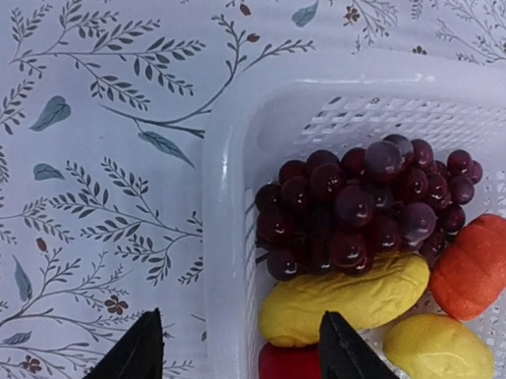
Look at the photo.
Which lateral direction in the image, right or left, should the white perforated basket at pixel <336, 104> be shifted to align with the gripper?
left

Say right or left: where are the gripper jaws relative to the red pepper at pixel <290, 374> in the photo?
left

